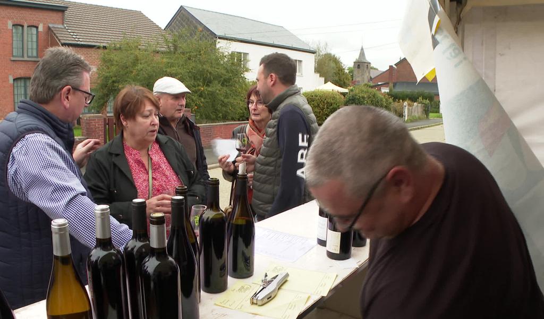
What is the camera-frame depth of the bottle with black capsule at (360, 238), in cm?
238.5
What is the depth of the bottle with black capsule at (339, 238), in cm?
217.0
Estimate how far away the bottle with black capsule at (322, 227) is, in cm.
235.0
